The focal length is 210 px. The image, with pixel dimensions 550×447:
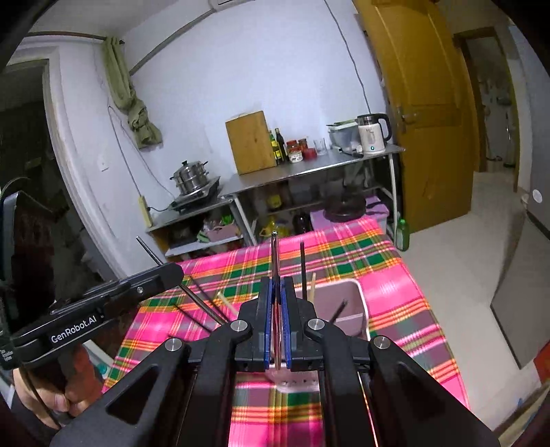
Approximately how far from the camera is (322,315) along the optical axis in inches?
11.33

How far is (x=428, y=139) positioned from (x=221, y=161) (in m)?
1.599

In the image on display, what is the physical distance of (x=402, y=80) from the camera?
2.946 feet

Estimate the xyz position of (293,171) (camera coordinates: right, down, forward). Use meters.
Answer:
(0.121, -0.365, 1.261)

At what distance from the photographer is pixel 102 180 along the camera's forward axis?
1.027 metres

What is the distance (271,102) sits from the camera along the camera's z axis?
1.381 m

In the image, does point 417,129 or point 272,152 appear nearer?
point 417,129

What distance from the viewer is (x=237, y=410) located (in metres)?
0.252

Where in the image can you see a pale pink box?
(358,296)

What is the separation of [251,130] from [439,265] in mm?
1650

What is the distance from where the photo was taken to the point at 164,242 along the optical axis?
59.95 inches

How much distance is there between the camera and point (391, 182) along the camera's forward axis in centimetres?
122.7

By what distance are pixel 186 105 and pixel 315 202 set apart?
4.274ft

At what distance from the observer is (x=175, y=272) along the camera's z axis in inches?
5.73

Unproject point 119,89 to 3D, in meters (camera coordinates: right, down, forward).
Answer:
(-1.195, -1.096, 1.023)

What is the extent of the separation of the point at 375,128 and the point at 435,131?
561 mm

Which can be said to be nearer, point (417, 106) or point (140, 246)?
point (417, 106)
